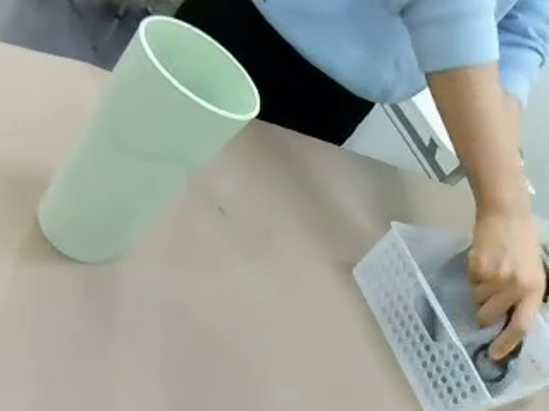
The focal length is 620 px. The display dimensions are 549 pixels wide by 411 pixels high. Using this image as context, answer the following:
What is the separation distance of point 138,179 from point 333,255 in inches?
12.71

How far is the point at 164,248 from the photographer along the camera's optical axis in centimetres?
49.2

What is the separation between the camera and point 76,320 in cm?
38.9

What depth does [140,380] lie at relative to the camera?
39.1 cm

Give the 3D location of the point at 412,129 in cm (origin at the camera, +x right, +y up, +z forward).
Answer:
(35.2, 20.0, 158.0)

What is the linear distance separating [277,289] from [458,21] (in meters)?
0.319

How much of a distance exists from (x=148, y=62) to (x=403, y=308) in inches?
15.16

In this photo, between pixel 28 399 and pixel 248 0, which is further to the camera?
pixel 248 0

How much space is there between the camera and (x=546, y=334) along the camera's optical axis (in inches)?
27.50

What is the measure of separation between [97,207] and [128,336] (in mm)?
91

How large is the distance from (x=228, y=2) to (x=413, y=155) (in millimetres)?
886

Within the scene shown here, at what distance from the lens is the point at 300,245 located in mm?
627

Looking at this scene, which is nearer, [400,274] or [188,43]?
[188,43]

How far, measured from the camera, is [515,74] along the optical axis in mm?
819

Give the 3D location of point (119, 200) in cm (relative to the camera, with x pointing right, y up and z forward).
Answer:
(-9.8, 0.5, 38.9)

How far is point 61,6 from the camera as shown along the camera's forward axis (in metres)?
2.276

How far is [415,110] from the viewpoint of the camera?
4.568 ft

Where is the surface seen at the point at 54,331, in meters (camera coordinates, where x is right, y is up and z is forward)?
(-0.140, -0.076, 0.372)

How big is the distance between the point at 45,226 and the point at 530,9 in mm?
722

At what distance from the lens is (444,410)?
1.851 feet

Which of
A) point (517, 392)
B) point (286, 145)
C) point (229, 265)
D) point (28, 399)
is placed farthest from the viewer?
point (286, 145)

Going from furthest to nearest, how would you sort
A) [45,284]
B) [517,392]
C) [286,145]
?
1. [286,145]
2. [517,392]
3. [45,284]
